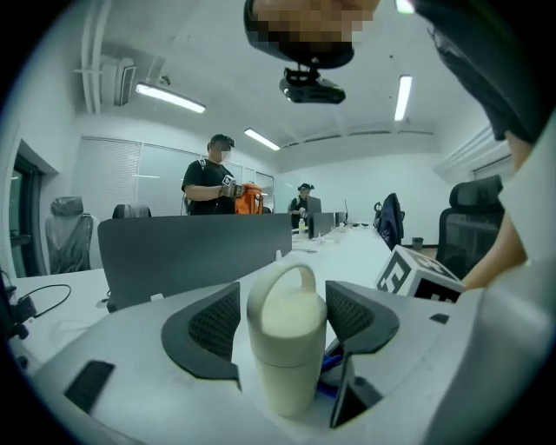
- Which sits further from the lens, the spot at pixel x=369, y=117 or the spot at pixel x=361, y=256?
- The spot at pixel x=369, y=117.
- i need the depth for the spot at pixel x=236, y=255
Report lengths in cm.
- 44.8 centimetres.
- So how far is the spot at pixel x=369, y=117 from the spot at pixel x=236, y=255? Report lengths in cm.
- 384.7 centimetres.
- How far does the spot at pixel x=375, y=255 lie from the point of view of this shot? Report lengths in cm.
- 62.4 centimetres.
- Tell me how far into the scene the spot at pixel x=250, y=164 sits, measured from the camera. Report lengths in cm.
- 331.0 centimetres.
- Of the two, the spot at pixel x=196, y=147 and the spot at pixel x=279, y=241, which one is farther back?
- The spot at pixel x=196, y=147.
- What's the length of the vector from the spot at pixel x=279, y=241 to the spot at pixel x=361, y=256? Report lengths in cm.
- 45.6 centimetres.
